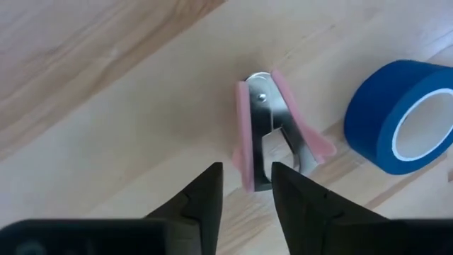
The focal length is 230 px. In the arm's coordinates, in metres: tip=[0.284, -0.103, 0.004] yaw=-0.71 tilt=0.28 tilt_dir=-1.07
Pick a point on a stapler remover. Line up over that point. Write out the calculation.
Stapler remover: at (272, 127)
Going straight down, the gripper lands at: (249, 169)
Gap right in the picture ≈ 0.011 m
Gap up in the picture ≈ 0.019 m
Picture right, in the arm's axes = (cos(yaw), sin(yaw)) = (cos(-0.71), sin(-0.71)) = (0.758, -0.652)
Picture up, in the arm's axes = (-sin(yaw), cos(yaw)) = (0.652, 0.758)
Move = gap right × picture right + gap up × picture up = 0.011 × (0.758, -0.652) + 0.019 × (0.652, 0.758) = (0.021, 0.007) m
New position = tip + move = (0.284, -0.103) + (0.021, 0.007) = (0.305, -0.096) m
Length of the move = √(0.021² + 0.007²) = 0.022 m
Lined up before the move (within 0.02 m)? 0.022 ≥ 0.02, so no
